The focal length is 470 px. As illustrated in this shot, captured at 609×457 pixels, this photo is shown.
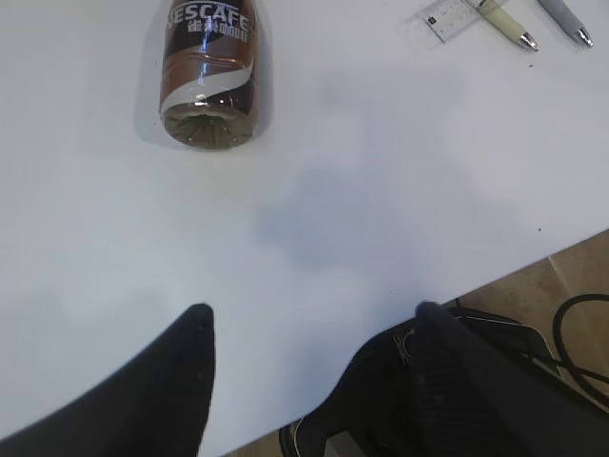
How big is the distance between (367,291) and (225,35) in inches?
7.04

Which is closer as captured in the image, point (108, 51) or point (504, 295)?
point (108, 51)

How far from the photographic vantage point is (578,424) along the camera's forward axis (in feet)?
0.23

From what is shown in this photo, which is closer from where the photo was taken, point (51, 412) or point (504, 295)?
point (51, 412)

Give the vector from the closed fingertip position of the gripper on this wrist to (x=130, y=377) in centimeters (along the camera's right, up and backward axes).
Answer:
(-3.3, 0.3, 3.7)

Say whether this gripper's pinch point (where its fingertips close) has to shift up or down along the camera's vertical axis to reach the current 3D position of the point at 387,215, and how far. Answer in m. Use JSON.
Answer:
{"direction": "up", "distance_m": 0.030}

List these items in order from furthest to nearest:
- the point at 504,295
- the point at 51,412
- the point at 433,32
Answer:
the point at 504,295
the point at 433,32
the point at 51,412

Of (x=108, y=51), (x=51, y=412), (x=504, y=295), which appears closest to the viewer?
(x=51, y=412)

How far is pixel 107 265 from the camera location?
0.954 ft

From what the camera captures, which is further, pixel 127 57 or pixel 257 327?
pixel 127 57

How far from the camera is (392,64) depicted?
34.3 centimetres

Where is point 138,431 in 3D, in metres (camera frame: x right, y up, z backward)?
(-0.024, -0.032, -0.069)

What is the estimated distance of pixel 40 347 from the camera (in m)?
0.28

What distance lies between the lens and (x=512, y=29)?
0.35 m

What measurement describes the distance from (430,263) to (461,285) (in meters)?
0.02

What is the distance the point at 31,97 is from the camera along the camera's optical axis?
309 millimetres

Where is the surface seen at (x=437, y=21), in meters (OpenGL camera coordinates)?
(0.099, 0.144, -0.354)

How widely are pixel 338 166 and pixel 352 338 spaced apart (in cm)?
11.4

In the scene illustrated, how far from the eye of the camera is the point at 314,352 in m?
0.29

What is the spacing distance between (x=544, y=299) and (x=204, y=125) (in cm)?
113.9

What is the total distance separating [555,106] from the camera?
1.145 feet

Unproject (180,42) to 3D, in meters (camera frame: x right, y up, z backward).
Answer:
(-0.071, 0.097, -0.269)

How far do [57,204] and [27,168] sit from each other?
0.100ft

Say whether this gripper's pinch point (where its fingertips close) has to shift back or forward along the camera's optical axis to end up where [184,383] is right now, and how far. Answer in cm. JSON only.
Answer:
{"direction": "back", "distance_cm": 2.7}

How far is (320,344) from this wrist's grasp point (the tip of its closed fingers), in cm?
18.0

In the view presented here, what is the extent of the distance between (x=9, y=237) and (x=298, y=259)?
177 millimetres

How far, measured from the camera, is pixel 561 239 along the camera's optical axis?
326mm
